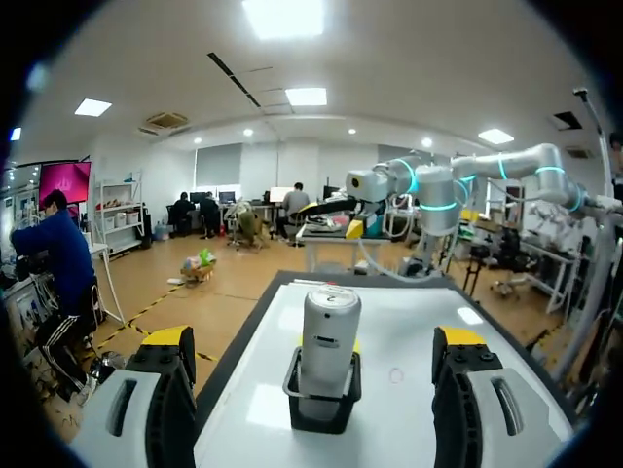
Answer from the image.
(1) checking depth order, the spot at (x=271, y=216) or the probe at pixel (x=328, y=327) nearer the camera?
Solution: It's the probe at pixel (x=328, y=327).
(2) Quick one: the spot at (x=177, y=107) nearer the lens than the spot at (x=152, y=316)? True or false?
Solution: False.
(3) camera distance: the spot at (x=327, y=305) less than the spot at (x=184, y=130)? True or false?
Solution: True.
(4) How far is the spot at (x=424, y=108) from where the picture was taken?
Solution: Roughly 2.52 metres.
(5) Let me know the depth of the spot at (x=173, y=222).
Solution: I'd say 4.38 metres.
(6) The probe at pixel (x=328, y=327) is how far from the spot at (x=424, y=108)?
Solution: About 3.71 metres apart.
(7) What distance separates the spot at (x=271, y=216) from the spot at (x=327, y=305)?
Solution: 4.79 metres or so.
